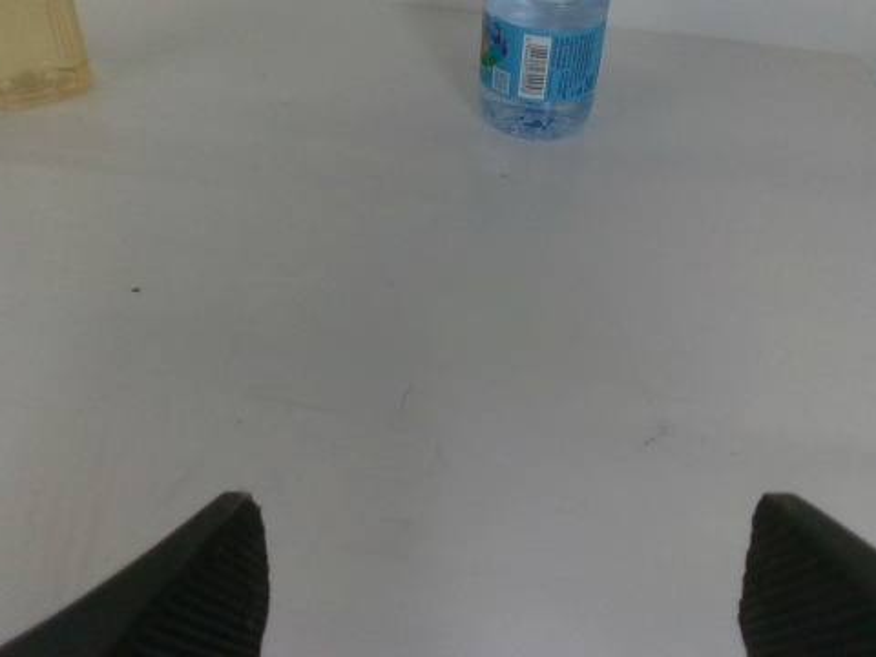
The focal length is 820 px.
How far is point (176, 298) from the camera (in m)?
0.345
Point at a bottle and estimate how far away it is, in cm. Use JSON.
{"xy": [542, 39], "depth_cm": 43.4}
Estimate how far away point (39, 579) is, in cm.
24.6
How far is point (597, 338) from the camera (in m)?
0.345
